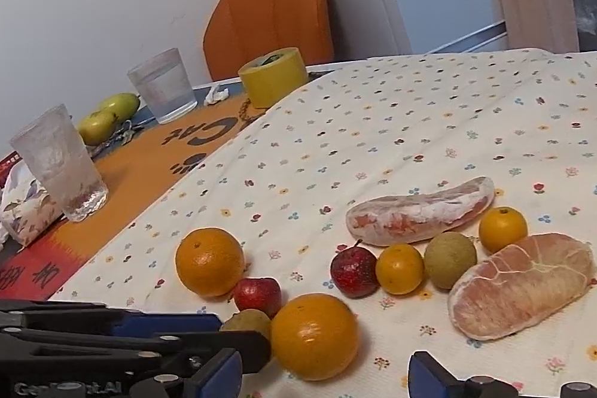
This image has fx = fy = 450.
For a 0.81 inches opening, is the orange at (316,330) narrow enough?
No

